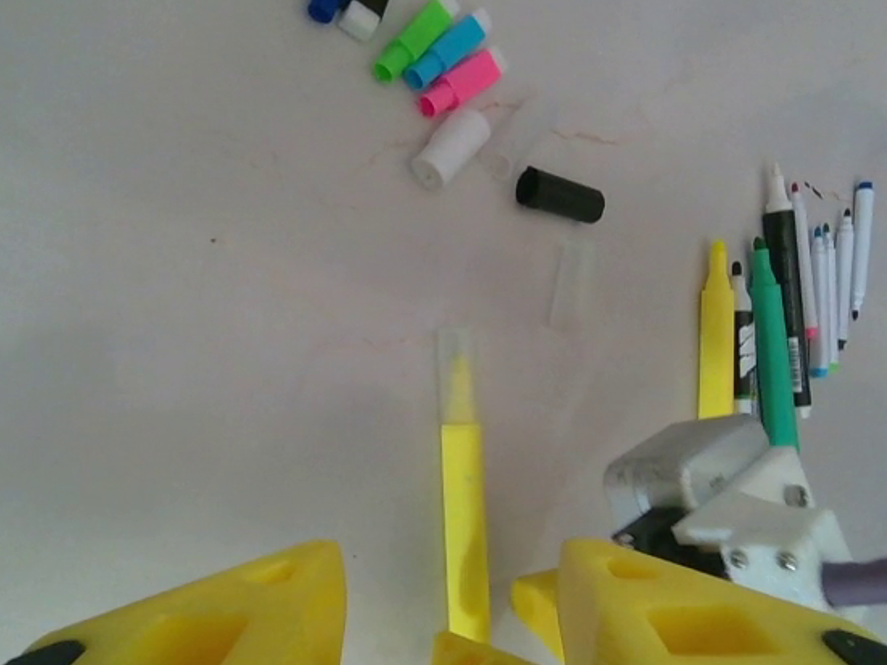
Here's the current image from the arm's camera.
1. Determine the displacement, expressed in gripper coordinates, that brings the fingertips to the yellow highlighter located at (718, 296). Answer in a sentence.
In the end effector's own frame, reaching the yellow highlighter located at (718, 296) takes a move of 13.3cm right, 4.5cm down and 22.0cm forward.
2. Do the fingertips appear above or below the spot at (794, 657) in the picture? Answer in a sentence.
In the picture, the fingertips are above the spot at (794, 657).
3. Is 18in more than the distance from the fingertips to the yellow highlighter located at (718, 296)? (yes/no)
Yes.
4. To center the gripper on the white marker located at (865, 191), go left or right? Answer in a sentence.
Relative to my fingers, the white marker located at (865, 191) is on my right.
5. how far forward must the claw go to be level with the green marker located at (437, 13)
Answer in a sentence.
Along the tool axis, the green marker located at (437, 13) sits beyond the tool tip by 18.7cm.
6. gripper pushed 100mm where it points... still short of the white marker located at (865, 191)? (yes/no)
Yes.
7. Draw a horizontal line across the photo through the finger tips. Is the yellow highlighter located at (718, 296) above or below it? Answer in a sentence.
In the photo, the yellow highlighter located at (718, 296) is above the finger tips.
